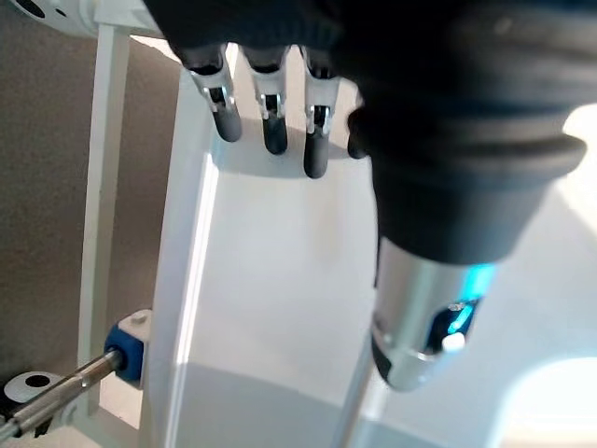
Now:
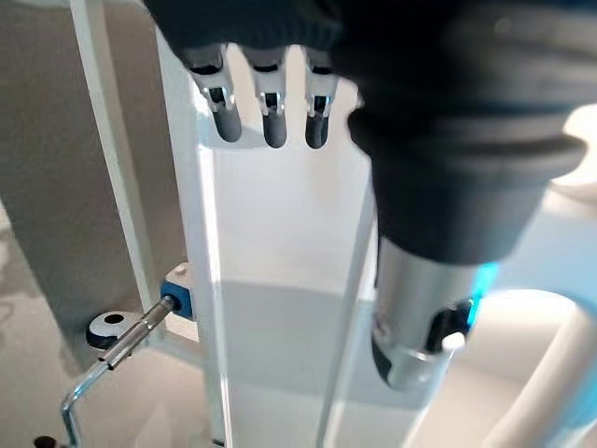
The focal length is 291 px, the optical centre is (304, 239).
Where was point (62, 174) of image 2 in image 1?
[33, 199]
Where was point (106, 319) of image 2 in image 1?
[28, 380]
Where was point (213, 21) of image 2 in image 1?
on the gripper
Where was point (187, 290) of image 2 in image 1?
[141, 344]
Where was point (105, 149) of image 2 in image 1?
[91, 176]
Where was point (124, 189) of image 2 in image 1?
[98, 221]
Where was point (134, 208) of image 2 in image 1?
[104, 243]
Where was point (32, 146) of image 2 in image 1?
[10, 163]
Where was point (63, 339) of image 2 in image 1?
out of view
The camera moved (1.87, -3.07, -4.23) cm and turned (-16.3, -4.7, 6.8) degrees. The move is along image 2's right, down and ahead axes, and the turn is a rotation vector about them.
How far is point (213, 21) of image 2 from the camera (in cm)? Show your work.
In image 1: it moves with the camera, so can't triangulate
Depth ≈ 6.7 cm
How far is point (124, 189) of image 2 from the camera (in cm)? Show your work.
In image 1: (98, 221)
Lens distortion: small
Corrected for the turn = (98, 221) rotated by (16.3, 4.7, -6.8) degrees = (118, 161)
Parallax in y = 161 − 189 = -28 px
Pixels from centre = 161 − 239 = -78 px
Depth = (focal length × move down − pixels from centre × move ahead) ÷ parallax = (291 × (-3.07) − (-78) × (-4.23)) ÷ (-28) = (-893.37 − 329.94) ÷ (-28) = -1223.31 ÷ (-28) = 43.7 cm
